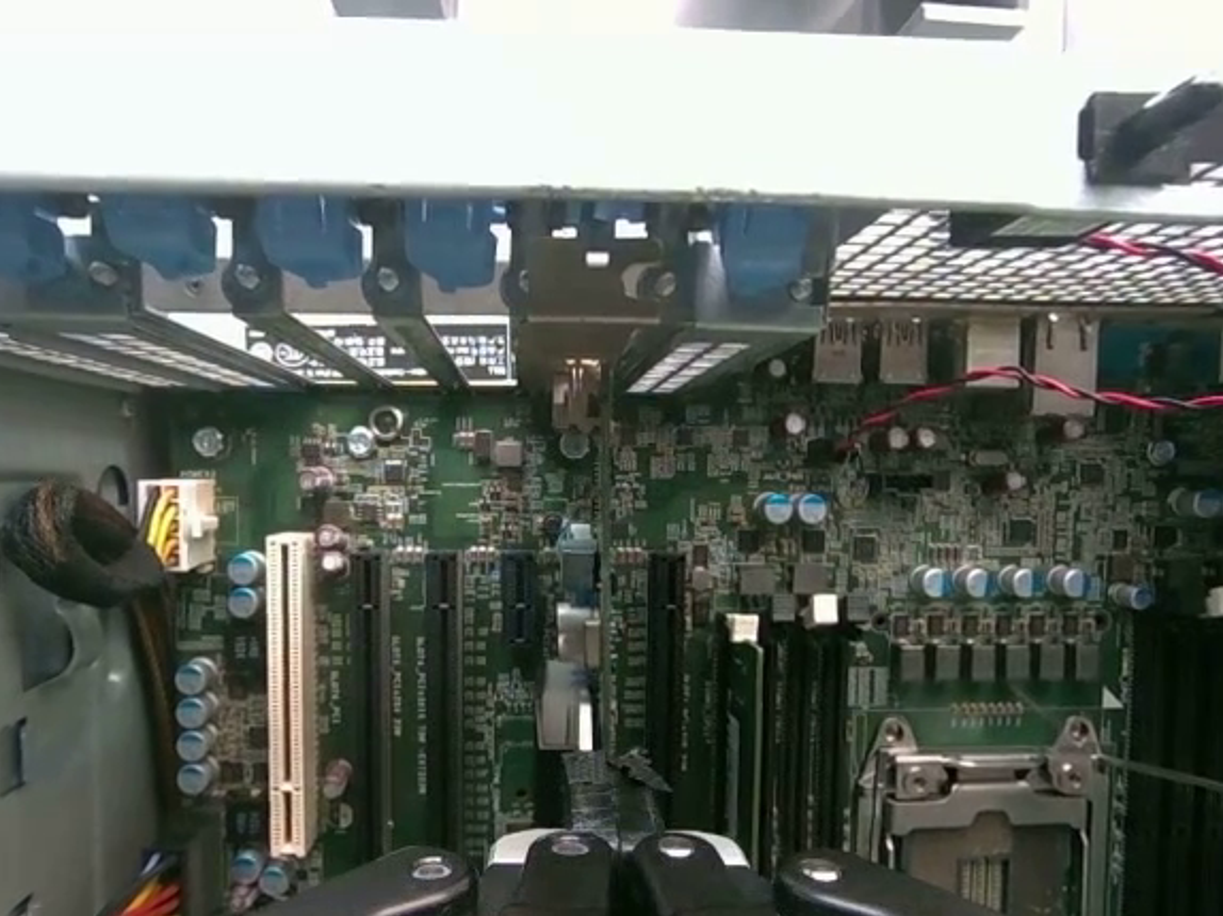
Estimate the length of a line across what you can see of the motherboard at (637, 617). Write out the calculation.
Real size ≈ 27.3 cm
Endpoints: (180, 597), (1131, 639)
Apparent size = √((1131 − 180)² + (639 − 597)²) = 952 px
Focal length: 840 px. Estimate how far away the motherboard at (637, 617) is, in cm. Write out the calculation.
Distance from the camera = focal length × real size / apparent size = 840 × 27.3 / 952 = 24.1 cm
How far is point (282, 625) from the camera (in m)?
0.22
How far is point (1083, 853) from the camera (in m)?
0.24
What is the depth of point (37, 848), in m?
0.18
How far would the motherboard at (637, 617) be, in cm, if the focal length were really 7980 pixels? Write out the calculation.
Distance from the camera = focal length × real size / apparent size = 7980 × 27.3 / 952 = 228.8 cm
